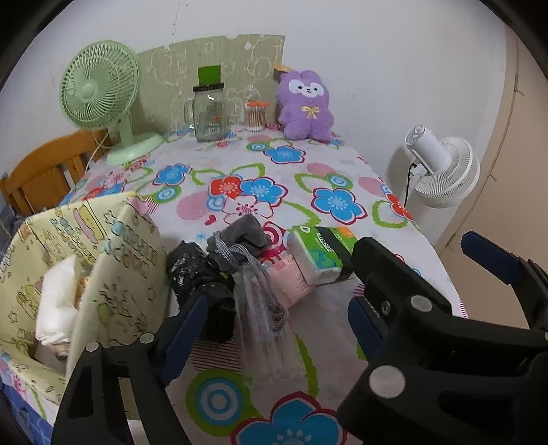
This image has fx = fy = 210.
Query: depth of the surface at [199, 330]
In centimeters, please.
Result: Roughly 9.5cm from the viewpoint.
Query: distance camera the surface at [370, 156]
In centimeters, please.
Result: Roughly 66.9cm from the viewpoint.
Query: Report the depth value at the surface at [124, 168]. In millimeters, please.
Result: Looks like 369mm.
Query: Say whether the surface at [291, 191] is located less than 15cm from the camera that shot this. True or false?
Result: false
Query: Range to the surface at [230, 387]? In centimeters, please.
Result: 12.9cm or so.
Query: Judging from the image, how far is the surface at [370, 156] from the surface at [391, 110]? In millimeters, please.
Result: Around 194mm, point to point.
